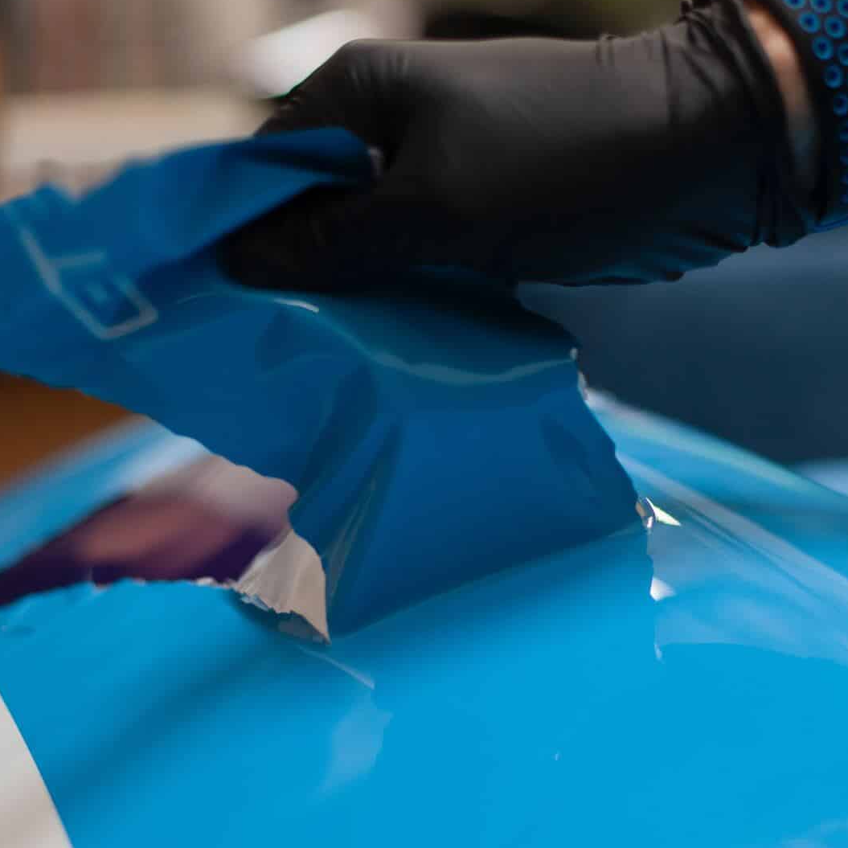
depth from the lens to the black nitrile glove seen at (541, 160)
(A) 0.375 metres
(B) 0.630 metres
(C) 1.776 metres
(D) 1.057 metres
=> A
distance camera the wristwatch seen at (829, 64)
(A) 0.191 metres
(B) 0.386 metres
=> B
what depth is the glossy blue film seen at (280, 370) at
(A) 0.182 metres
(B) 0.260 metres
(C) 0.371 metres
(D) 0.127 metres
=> C
